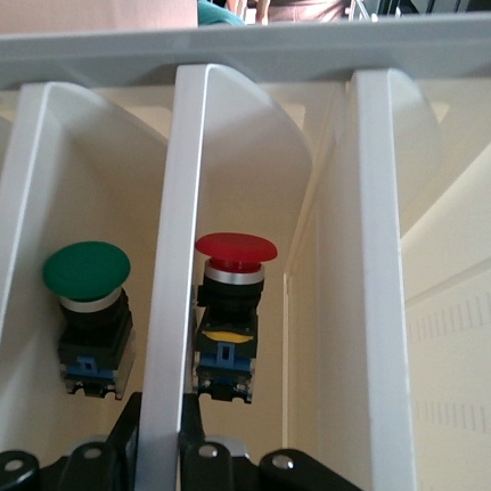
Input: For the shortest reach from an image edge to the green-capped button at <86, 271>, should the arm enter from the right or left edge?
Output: Left
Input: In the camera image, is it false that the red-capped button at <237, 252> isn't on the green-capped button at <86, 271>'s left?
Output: No
